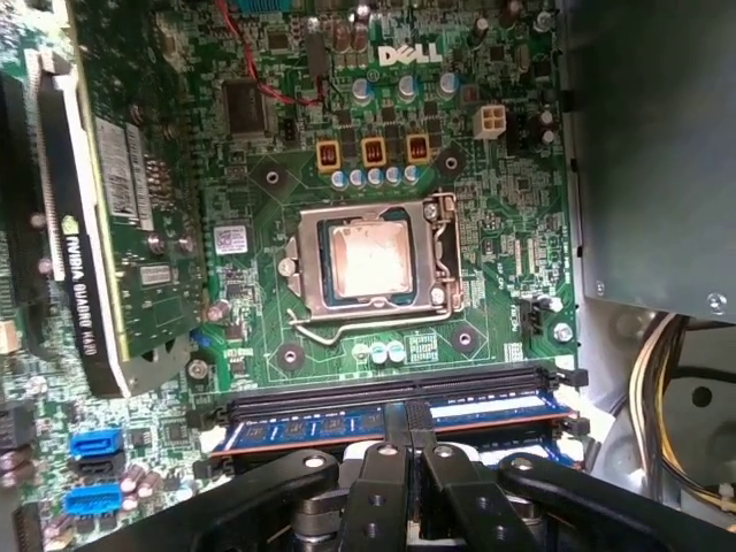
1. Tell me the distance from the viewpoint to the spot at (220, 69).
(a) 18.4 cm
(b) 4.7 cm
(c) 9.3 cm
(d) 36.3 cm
a
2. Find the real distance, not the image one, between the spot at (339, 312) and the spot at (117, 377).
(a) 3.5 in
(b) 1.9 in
a
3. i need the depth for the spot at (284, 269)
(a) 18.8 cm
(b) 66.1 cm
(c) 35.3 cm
a
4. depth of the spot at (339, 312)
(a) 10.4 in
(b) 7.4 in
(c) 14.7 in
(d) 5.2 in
b
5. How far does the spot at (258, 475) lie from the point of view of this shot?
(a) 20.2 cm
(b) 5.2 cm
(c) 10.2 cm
c
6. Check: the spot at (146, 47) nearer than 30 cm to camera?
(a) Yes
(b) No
a
